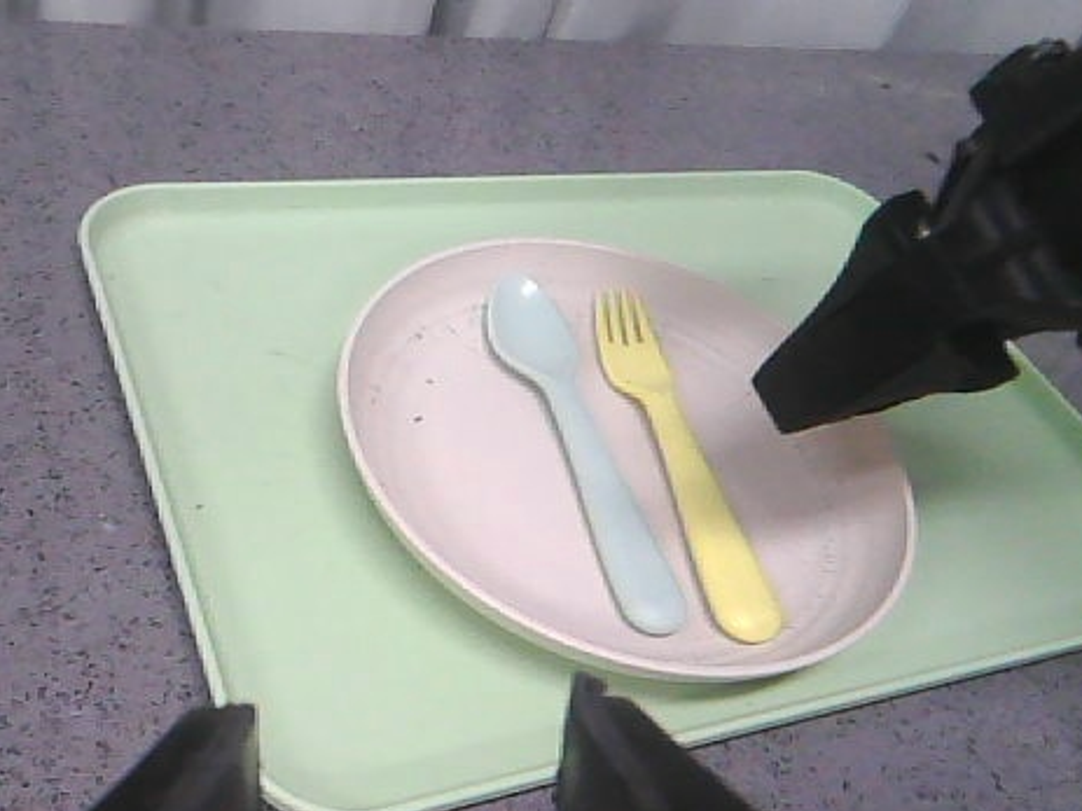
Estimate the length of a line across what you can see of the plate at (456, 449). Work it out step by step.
True size: about 19.5 cm
Edges: (375, 297), (871, 627)
Apparent size = sqrt((871 - 375)^2 + (627 - 297)^2) = 596 px
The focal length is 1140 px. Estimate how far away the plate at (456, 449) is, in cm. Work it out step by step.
Distance from the camera = focal length * true size / apparent size = 1140 * 19.5 / 596 = 37.3 cm
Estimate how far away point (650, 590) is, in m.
0.359
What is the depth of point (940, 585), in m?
0.407
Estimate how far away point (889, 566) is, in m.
0.371
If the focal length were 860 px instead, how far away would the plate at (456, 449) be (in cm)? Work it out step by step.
Distance from the camera = focal length * true size / apparent size = 860 * 19.5 / 596 = 28.1 cm
